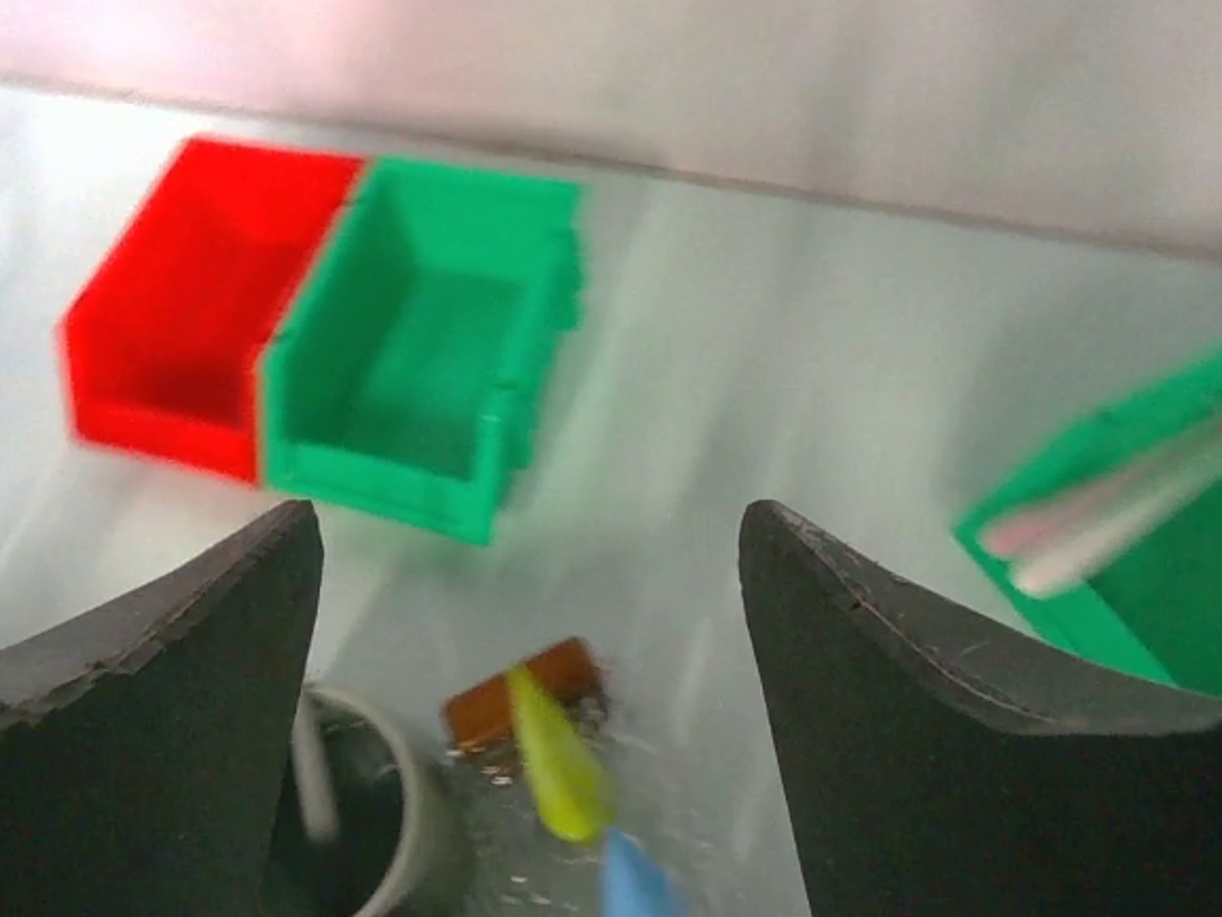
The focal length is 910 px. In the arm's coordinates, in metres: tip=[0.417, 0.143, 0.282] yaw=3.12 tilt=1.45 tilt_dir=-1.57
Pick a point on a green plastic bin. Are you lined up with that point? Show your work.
Green plastic bin: pixel (433, 312)
Where the gripper would land if lowered vertically: (649, 803)
Gap right in the picture ≈ -0.105 m
Gap up in the picture ≈ 0.263 m
Picture right, in the arm's axes = (cos(yaw), sin(yaw)) = (cos(3.12), sin(3.12)) = (-1.000, 0.022)
Picture up, in the arm's axes = (-sin(yaw), cos(yaw)) = (-0.022, -1.000)
Move = gap right * picture right + gap up * picture up = -0.105 * (-1.000, 0.022) + 0.263 * (-0.022, -1.000) = (0.099, -0.265) m
Target = tip + move = (0.417, 0.143) + (0.099, -0.265) = (0.516, -0.122) m
Distance to move = sqrt(0.099^2 + (-0.265)^2) = 0.283 m
Lined up (within 0.02 m)? 0.283 >= 0.02, so no
